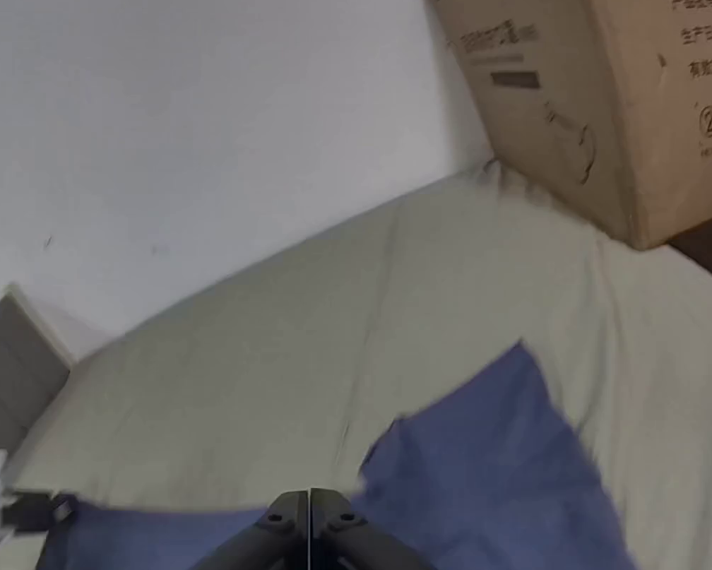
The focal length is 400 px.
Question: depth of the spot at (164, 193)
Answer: Roughly 98.3 cm.

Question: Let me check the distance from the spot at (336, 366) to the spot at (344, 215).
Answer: Roughly 60.2 cm.

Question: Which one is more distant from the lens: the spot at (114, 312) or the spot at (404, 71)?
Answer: The spot at (114, 312).

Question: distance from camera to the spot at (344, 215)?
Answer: Roughly 104.0 cm.

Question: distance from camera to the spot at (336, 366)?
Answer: Roughly 51.3 cm.

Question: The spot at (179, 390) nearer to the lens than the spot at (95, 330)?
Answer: Yes.

